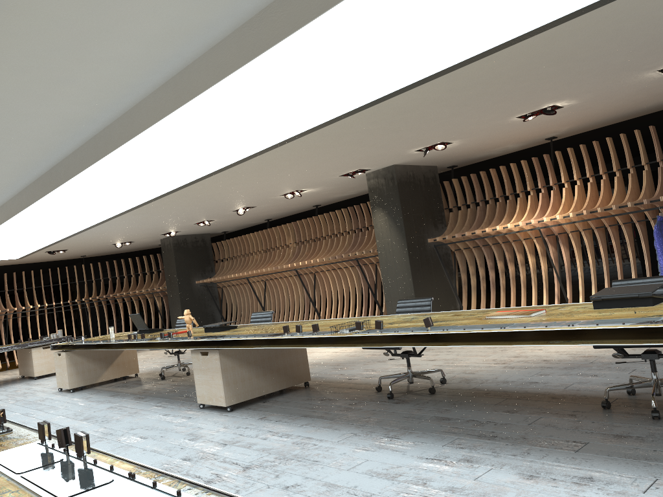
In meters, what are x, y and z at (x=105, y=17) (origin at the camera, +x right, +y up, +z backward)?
(-1.22, 1.20, -3.11)

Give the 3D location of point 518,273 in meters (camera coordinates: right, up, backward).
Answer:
(5.36, -1.00, -16.48)

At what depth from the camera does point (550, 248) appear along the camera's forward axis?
28.2 ft

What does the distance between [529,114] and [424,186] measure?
271 centimetres

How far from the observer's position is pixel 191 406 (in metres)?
6.37

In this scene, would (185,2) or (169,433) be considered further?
(169,433)

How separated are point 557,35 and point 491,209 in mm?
5104

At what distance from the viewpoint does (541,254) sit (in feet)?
28.6

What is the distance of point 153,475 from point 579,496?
211 cm

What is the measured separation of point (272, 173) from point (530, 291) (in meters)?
9.66

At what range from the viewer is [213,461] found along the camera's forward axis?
4.17 m

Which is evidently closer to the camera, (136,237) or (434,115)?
(434,115)

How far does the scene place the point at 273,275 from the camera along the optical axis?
13451 mm

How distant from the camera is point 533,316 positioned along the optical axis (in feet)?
12.2

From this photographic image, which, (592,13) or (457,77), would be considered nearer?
(592,13)

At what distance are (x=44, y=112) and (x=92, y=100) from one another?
0.43 meters

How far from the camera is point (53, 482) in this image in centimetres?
160

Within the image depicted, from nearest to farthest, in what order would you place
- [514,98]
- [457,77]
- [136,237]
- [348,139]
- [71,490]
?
[71,490], [457,77], [514,98], [348,139], [136,237]

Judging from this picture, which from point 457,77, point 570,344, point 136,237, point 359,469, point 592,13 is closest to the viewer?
point 570,344

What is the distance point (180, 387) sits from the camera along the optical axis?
7806 millimetres

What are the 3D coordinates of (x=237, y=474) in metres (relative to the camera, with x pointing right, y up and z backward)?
(-0.62, -1.56, -3.81)

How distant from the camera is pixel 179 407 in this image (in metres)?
6.40

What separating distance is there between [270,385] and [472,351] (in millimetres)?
2638
